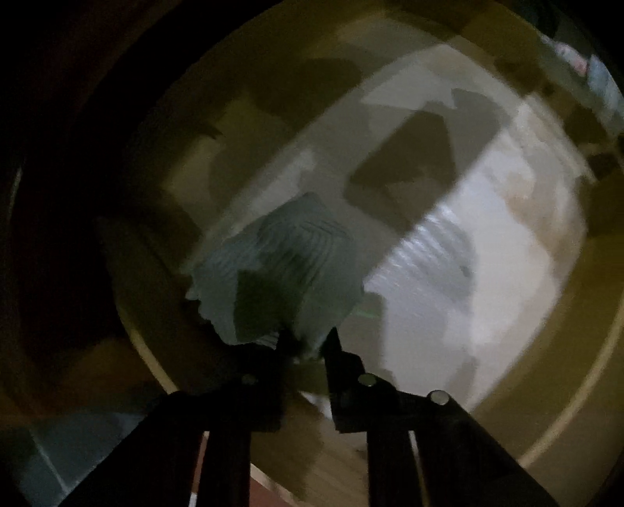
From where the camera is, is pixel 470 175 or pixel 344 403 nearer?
pixel 344 403

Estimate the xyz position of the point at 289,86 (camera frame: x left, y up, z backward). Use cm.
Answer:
(1.3, 12.2, -12.6)

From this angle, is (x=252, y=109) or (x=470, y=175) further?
(x=252, y=109)

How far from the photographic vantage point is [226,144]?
13.5 centimetres

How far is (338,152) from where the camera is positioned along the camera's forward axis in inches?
4.77

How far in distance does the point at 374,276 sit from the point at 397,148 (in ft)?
0.237

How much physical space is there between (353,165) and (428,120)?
2.27 inches

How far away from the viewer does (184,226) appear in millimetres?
140

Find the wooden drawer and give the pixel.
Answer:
[577, 350]

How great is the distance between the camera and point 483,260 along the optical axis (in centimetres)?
10.5

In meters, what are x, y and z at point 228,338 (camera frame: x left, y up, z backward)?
(0.036, -0.032, -0.103)

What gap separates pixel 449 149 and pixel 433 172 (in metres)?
0.021

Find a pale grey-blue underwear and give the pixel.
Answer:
[288,265]

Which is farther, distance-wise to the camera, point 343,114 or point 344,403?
point 343,114

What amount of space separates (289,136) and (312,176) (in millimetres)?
31

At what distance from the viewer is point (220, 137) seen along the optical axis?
0.445 feet

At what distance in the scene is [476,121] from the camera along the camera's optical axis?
102 mm

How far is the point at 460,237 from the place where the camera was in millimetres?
108

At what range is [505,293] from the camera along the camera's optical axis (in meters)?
0.101
